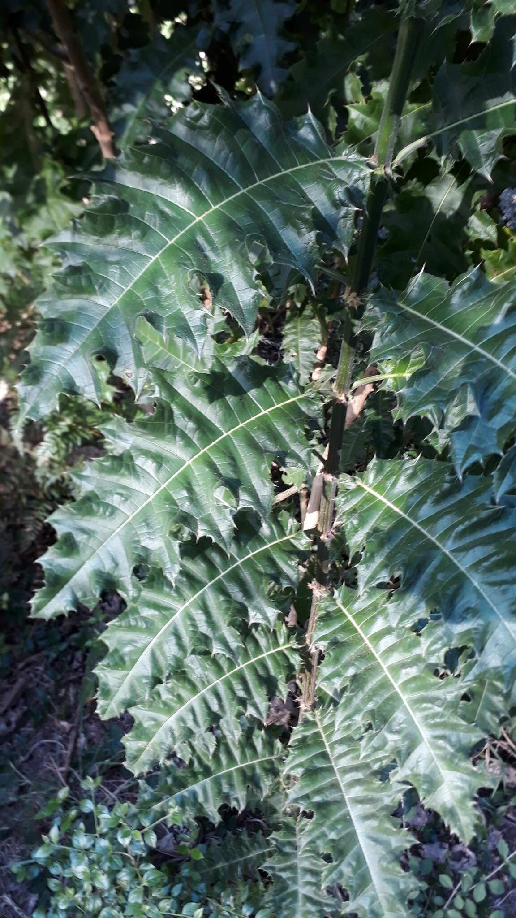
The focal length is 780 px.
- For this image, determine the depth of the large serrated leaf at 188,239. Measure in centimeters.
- 71.6 centimeters
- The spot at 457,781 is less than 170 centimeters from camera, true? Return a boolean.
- true
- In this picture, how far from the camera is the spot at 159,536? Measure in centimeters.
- 88.3 centimeters
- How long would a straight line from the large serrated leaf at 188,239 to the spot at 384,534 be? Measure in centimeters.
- 37.7 centimeters
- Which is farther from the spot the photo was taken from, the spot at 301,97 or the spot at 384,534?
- the spot at 301,97
